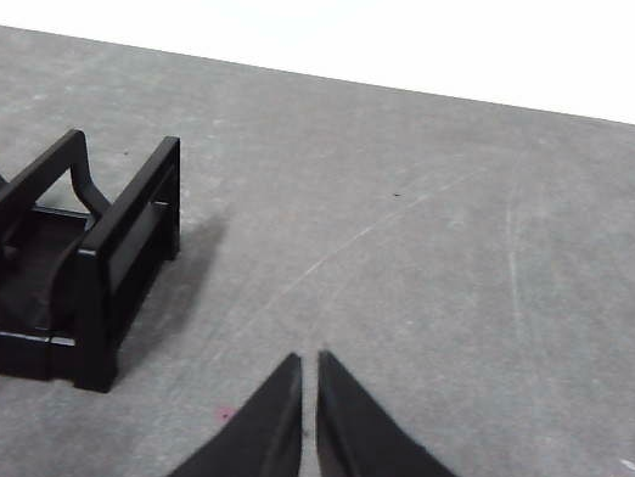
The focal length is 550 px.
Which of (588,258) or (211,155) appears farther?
(211,155)

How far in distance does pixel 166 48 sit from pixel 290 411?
670 millimetres

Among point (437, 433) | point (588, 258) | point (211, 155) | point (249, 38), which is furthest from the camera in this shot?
point (249, 38)

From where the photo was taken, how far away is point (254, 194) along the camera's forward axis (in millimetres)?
422

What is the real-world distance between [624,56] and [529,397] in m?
0.539

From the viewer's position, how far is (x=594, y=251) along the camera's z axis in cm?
42.5

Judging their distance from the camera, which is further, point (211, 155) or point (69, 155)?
point (211, 155)

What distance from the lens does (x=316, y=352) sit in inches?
11.50

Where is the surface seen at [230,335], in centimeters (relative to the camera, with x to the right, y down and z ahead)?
(-4.7, 5.2, 29.3)

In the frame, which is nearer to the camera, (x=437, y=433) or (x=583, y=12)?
(x=437, y=433)

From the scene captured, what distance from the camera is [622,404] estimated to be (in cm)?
29.3

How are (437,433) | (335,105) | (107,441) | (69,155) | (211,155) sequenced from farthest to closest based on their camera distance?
(335,105) > (211,155) > (69,155) > (437,433) > (107,441)

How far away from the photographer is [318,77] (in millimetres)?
689

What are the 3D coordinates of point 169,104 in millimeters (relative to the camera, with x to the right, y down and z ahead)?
(-148, -135, 548)

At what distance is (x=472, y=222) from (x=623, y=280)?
0.112 m

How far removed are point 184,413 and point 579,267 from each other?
0.984ft

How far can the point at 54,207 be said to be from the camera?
1.213ft

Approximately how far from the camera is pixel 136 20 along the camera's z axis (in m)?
0.665

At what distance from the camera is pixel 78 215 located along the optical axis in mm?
328

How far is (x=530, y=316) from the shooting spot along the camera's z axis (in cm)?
34.5

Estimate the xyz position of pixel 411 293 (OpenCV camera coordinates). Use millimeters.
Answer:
(59, 35, 346)

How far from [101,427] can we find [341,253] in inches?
7.41

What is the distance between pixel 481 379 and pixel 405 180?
225 mm
